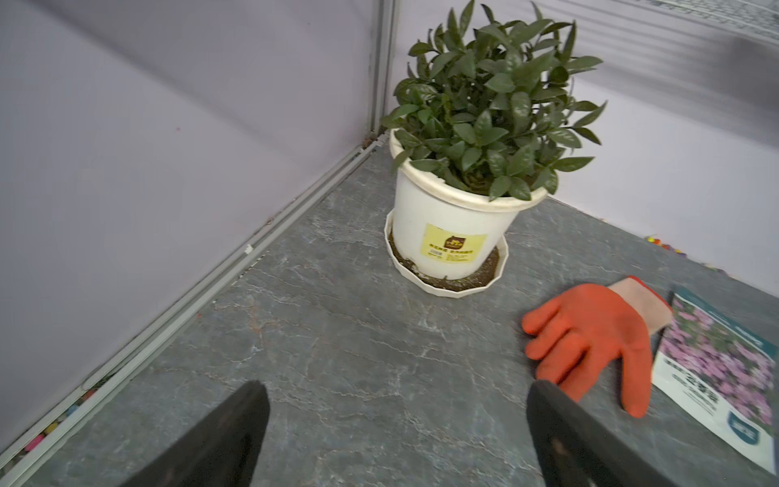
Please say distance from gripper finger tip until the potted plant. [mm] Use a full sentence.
The distance from the fingertips to the potted plant is 191 millimeters.
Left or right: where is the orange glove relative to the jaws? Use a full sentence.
To reach the orange glove, the hand has to go right.
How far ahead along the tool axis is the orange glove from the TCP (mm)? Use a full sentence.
Projected onto the approach axis, the distance from the fingertips to the orange glove comes to 164 millimeters.
